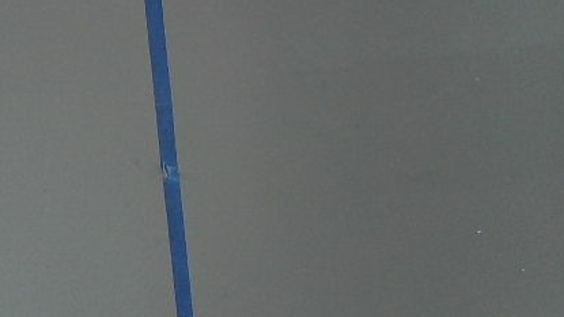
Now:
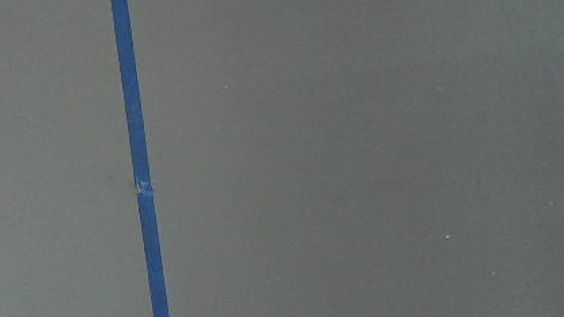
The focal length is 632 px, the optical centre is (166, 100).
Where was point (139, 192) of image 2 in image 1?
[165, 177]
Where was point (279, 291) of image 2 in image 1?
[304, 282]
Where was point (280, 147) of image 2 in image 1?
[311, 135]
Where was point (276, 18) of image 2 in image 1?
[313, 2]
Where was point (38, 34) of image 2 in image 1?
[66, 12]
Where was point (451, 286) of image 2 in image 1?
[480, 281]
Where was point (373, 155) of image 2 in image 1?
[406, 147]
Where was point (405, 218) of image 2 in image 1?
[436, 211]
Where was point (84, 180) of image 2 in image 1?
[110, 163]
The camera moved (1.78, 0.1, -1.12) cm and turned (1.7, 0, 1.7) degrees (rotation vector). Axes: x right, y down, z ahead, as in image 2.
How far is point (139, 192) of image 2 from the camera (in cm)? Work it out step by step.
In image 1: (165, 177)
Lens distortion: small
Without the rotation = (165, 177) rotated by (-1.7, 0, -1.7) degrees = (168, 196)
Shift in x = 168 − 139 = 29 px
Pixels from centre = 168 − 166 = 2 px
Depth = (focal length × move right − pixels from centre × move ahead) ÷ shift = (632 × 1.78 − 2 × (-1.12)) ÷ 29 = (1124.96 − (-2.24)) ÷ 29 = 1127.2 ÷ 29 = 38.9 cm
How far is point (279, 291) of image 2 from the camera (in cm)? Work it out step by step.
In image 1: (304, 282)
Lens distortion: small
Without the rotation = (304, 282) rotated by (-1.7, 0, -1.7) degrees = (311, 298)
Shift in x = 311 − 279 = 32 px
Pixels from centre = 311 − 166 = 145 px
Depth = (focal length × move right − pixels from centre × move ahead) ÷ shift = (632 × 1.78 − 145 × (-1.12)) ÷ 32 = (1124.96 − (-162.4)) ÷ 32 = 1287.36 ÷ 32 = 40.2 cm
